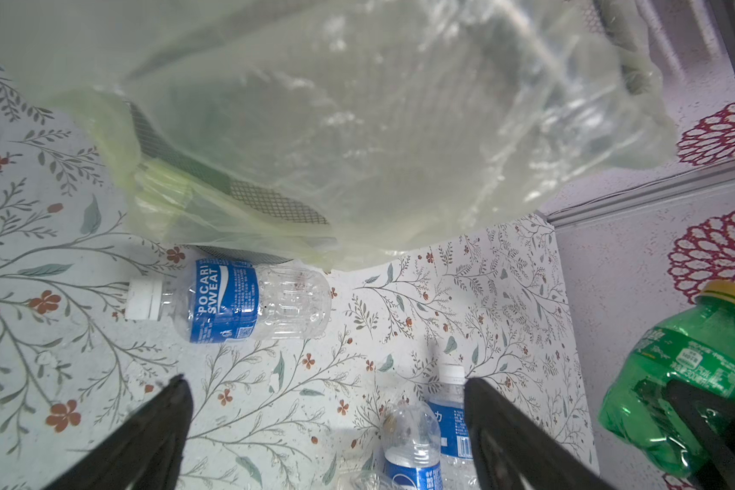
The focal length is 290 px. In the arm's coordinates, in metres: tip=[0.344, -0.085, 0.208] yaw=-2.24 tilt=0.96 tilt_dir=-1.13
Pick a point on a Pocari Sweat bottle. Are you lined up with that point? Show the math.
Pocari Sweat bottle: at (234, 299)
Spot straight below the gripper: (213, 362)
Error right in the picture ≈ -0.004 m
Error up in the picture ≈ 0.043 m
Picture right, in the arm's axes = (cos(yaw), sin(yaw)) = (cos(-2.24), sin(-2.24)) = (-0.620, -0.784)
Picture up, in the arm's axes = (-sin(yaw), cos(yaw)) = (0.784, -0.620)
Move = error right × picture right + error up × picture up = -0.004 × (-0.620, -0.784) + 0.043 × (0.784, -0.620) = (0.036, -0.024) m
Goal = tip + move = (0.344, -0.085) + (0.036, -0.024) = (0.380, -0.109) m
Distance to move = √(0.036² + (-0.024)²) = 0.043 m
Lined up (within 0.02 m)? 0.043 ≥ 0.02, so no
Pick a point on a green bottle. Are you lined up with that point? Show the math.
Green bottle: at (634, 408)
Spot straight below the gripper: (213, 362)
Error right in the picture ≈ 0.311 m
Error up in the picture ≈ -0.035 m
Picture right, in the arm's axes = (cos(yaw), sin(yaw)) = (cos(-2.24), sin(-2.24)) = (-0.620, -0.784)
Picture up, in the arm's axes = (-sin(yaw), cos(yaw)) = (0.784, -0.620)
Move = error right × picture right + error up × picture up = 0.311 × (-0.620, -0.784) + (-0.035) × (0.784, -0.620) = (-0.220, -0.222) m
Goal = tip + move = (0.344, -0.085) + (-0.220, -0.222) = (0.124, -0.307) m
Distance to move = √((-0.220)² + (-0.222)²) = 0.313 m
Lined up (within 0.02 m)? 0.313 ≥ 0.02, so no
